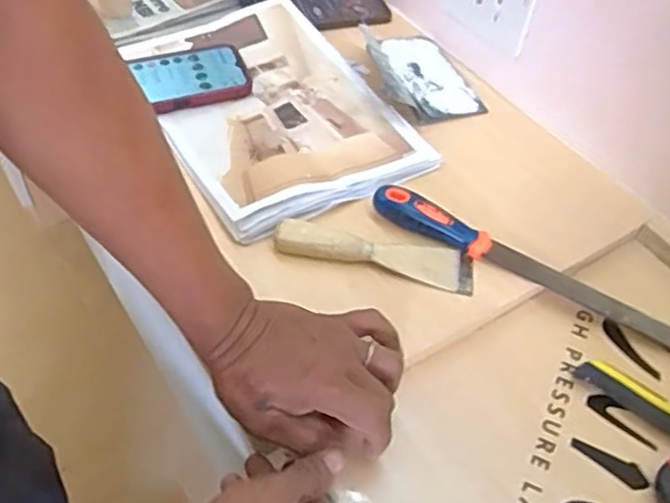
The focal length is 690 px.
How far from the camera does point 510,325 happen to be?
567 mm

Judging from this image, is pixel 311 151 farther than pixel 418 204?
Yes

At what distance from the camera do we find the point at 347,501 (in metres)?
0.461

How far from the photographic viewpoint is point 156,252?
0.415m

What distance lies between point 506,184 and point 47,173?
42.5 centimetres

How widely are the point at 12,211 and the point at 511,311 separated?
146.8cm

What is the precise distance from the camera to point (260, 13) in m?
0.773

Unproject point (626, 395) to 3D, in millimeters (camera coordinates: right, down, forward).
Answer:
(218, 108, 523)

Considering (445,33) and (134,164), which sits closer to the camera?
(134,164)

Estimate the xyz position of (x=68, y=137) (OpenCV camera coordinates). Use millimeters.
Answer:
(-140, -59, 357)

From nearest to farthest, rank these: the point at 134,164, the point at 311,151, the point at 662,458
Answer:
1. the point at 134,164
2. the point at 662,458
3. the point at 311,151

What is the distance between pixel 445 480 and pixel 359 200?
0.821ft

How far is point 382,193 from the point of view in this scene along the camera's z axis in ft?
1.954

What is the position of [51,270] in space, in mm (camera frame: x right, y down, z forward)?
(-690, 45, 1656)

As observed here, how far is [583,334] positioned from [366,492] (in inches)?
8.91

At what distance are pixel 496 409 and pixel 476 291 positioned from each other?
0.098 meters

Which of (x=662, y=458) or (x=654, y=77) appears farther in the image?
(x=654, y=77)

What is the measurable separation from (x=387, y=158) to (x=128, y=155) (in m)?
0.312

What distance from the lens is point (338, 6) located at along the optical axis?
815mm

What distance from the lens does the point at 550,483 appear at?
1.584 ft

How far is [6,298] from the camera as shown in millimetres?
1582

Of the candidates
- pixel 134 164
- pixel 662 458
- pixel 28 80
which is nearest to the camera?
pixel 28 80

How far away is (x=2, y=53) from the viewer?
32.0 cm
